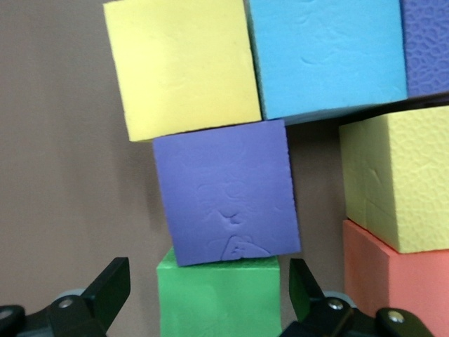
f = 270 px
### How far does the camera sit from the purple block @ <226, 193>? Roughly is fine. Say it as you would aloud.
twelve centimetres

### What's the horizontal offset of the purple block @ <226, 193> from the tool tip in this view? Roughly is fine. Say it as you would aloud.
right by one centimetre

